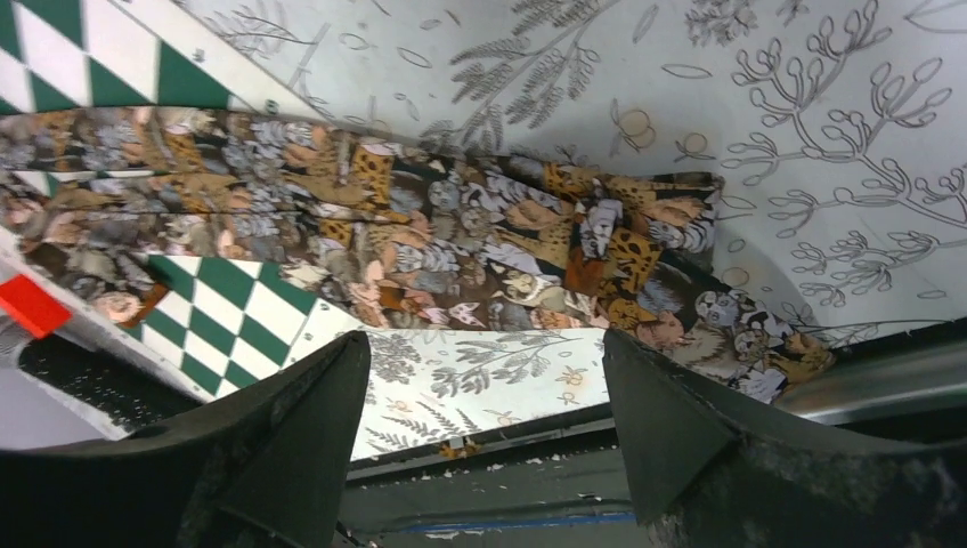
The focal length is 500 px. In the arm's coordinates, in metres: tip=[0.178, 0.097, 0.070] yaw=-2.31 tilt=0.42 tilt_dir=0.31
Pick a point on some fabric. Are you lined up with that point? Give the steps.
Fabric: at (481, 244)
Where the gripper would land: (533, 253)
Error right in the image ≈ -0.021 m
Error up in the image ≈ -0.002 m
Image right, in the arm's axes = (cos(yaw), sin(yaw)) = (cos(-2.31), sin(-2.31)) = (-0.674, -0.739)
Image up, in the arm's axes = (-sin(yaw), cos(yaw)) = (0.739, -0.674)
Move = error right · image right + error up · image up = -0.021 · (-0.674, -0.739) + (-0.002) · (0.739, -0.674) = (0.013, 0.017) m
New position = tip + move = (0.178, 0.097) + (0.013, 0.017) = (0.191, 0.114) m
Length of the move = √(0.013² + 0.017²) = 0.021 m
Lined up (within 0.02 m)? 0.021 ≥ 0.02, so no
